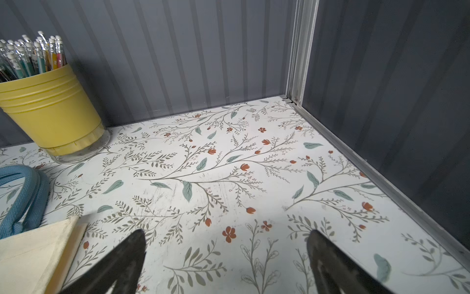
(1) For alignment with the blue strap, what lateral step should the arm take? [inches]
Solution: left by 11.5
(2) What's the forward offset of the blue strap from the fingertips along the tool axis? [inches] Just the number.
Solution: 4.7
